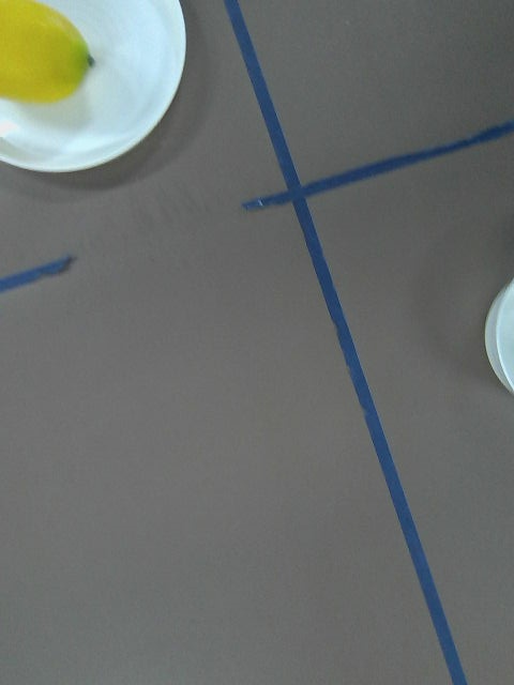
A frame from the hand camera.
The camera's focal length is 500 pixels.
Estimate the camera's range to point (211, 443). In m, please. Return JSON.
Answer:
{"result_m": 0.358}
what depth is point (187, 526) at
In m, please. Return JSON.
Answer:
{"result_m": 0.357}
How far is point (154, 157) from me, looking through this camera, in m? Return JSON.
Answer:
{"result_m": 0.361}
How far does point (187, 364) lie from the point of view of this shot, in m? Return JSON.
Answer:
{"result_m": 0.359}
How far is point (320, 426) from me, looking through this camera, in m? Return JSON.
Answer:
{"result_m": 0.357}
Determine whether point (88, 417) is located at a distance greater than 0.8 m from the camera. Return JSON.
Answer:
{"result": false}
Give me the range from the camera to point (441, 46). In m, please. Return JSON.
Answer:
{"result_m": 0.360}
